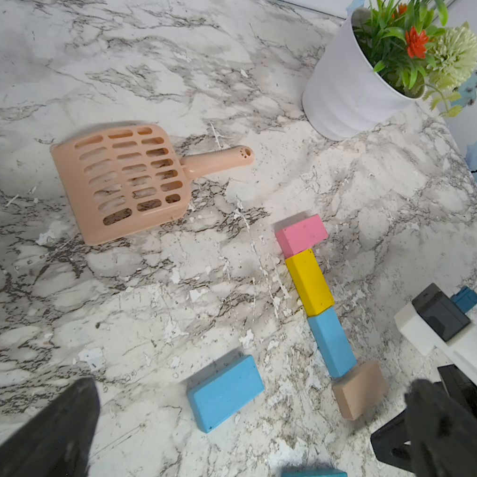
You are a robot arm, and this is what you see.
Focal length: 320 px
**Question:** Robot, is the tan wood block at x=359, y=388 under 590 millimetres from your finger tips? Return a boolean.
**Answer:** true

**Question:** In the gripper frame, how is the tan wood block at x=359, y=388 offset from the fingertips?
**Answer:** 107 millimetres right, 197 millimetres down and 141 millimetres forward

